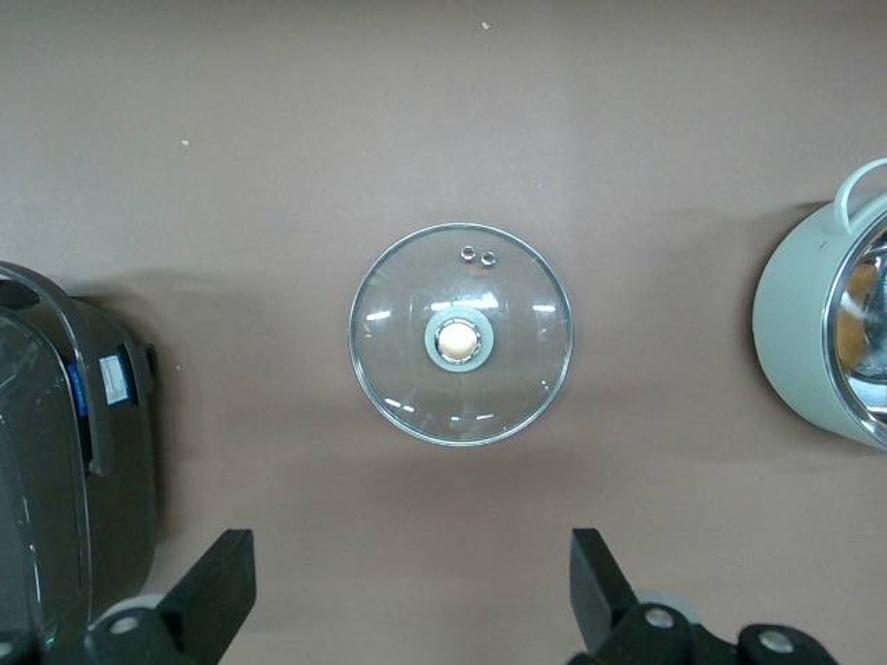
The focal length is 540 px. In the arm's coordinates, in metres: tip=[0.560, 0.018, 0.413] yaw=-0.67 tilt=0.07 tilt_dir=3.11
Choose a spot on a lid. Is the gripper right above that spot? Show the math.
Lid: at (416, 360)
Where the gripper would land: (459, 353)
Gap right in the picture ≈ -0.047 m
Gap up in the picture ≈ -0.016 m
Picture right, in the arm's axes = (cos(yaw), sin(yaw)) = (cos(-0.67), sin(-0.67)) = (0.784, -0.621)
Picture up, in the arm's axes = (-sin(yaw), cos(yaw)) = (0.621, 0.784)
Move = gap right · picture right + gap up · picture up = -0.047 · (0.784, -0.621) + (-0.016) · (0.621, 0.784) = (-0.047, 0.017) m
Goal = tip + move = (0.560, 0.018) + (-0.047, 0.017) = (0.513, 0.035) m
Length of the move = √((-0.047)² + 0.017²) = 0.050 m
Lined up (within 0.02 m)? 0.050 ≥ 0.02, so no
